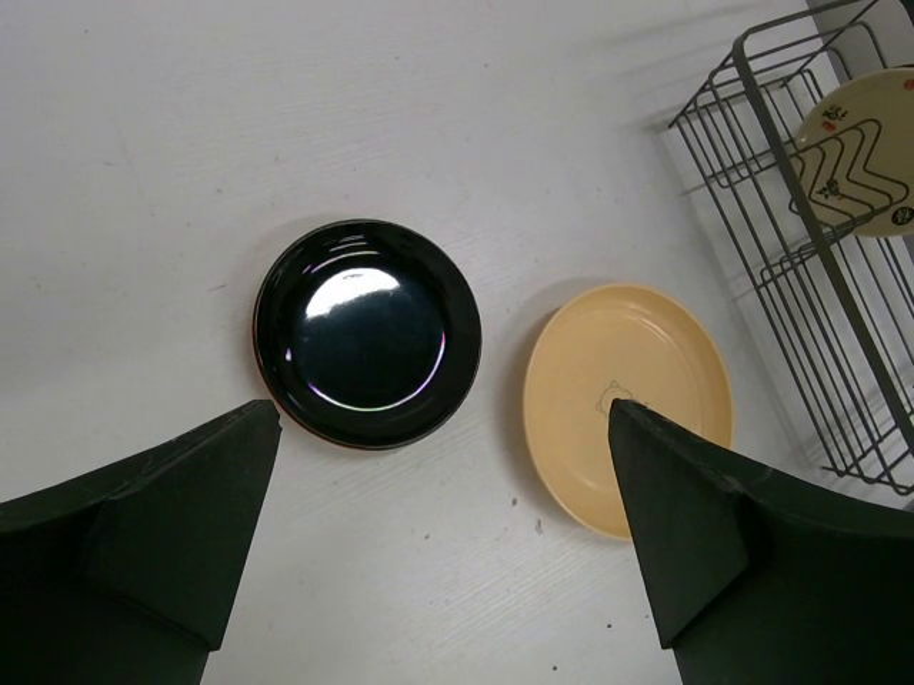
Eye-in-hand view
How far is the tan plate at (x=620, y=341) from my fingertips? Use cm.

33.4

